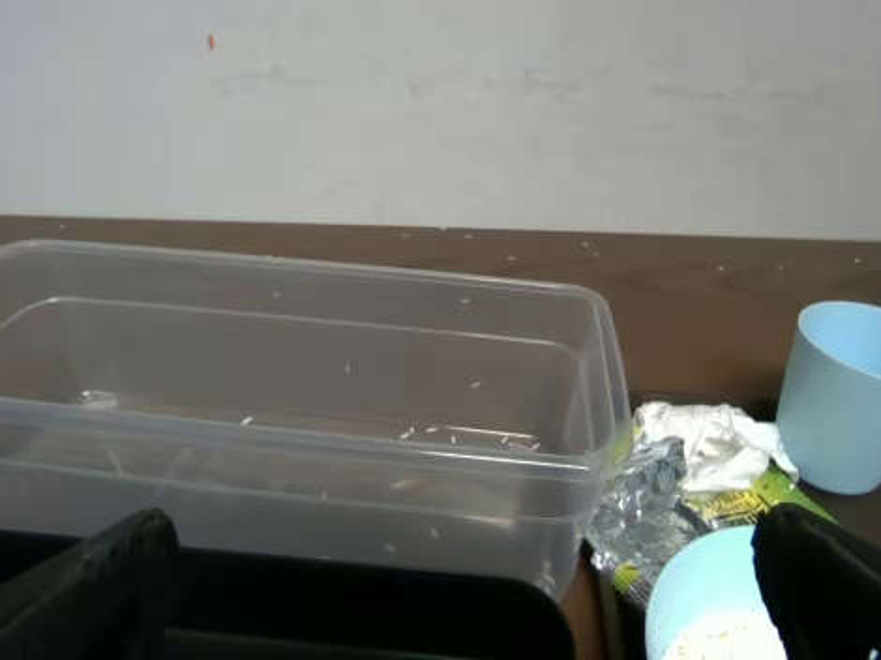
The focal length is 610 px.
| the small bowl at x=709, y=576 in-plane gripper correction | right by 93mm, then down by 117mm |
| the small bowl at x=709, y=576 forward offset from fingertips along the tool axis | 95mm |
| the light blue cup at x=859, y=422 distance along gripper axis | 168mm |
| end effector lateral offset to the light blue cup at x=859, y=422 | right by 186mm |
